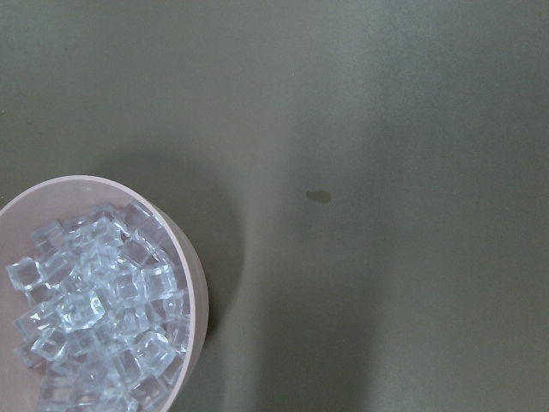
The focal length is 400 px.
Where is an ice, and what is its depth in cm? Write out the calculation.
Pixel: (23, 274)
Opposite edges: (19, 261), (30, 289)
Span in the image = sqrt((30 - 19)**2 + (289 - 261)**2) = 30 px
True span ~ 2.6 cm
Distance from the camera = focal length * true span / span in the image = 400 * 2.6 / 30 = 34.7 cm
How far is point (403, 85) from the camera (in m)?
0.338
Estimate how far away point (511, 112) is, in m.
0.314
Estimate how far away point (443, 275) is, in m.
0.312
